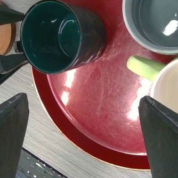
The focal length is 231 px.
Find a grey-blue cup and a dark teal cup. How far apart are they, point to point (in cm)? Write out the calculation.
Grey-blue cup: at (174, 1), depth: about 28.0 cm
Dark teal cup: at (59, 37), depth: about 34.0 cm
Offset across the image: about 15.1 cm
Depth offset = 34.0 - 28.0 = 6.0 cm
Straight-line distance = sqrt(offset across the image^2 + depth offset^2) = sqrt(15.1^2 + 6.0^2) = 16.2 cm
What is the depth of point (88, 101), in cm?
36.3
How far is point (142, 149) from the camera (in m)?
0.337
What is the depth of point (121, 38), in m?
0.324
